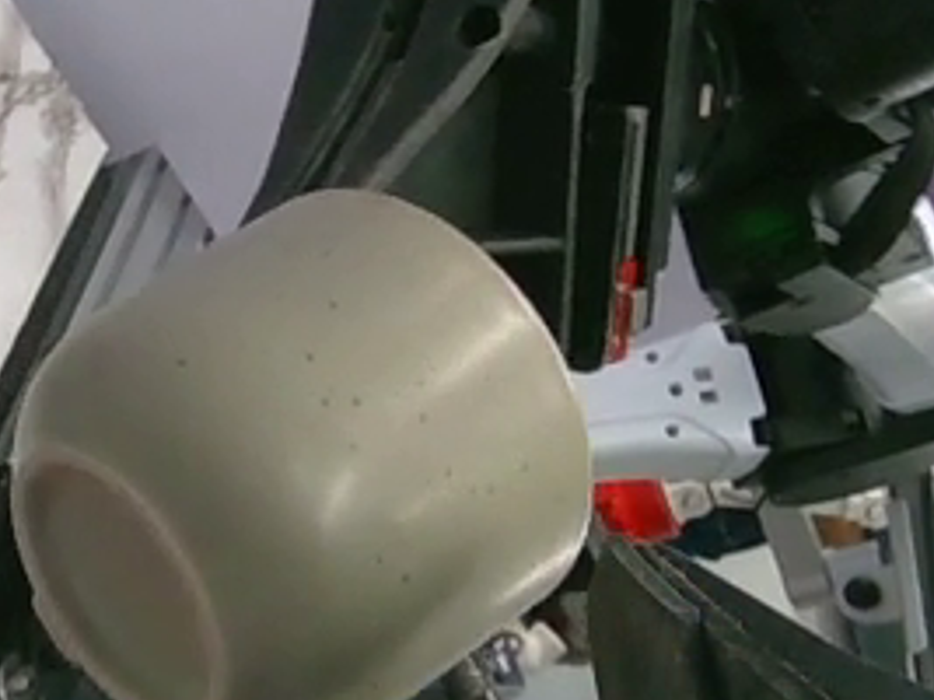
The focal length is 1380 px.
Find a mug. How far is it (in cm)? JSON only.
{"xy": [306, 456], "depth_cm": 14.8}
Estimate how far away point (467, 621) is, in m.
0.16
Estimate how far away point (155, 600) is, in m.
0.16
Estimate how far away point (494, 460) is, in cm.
16.0
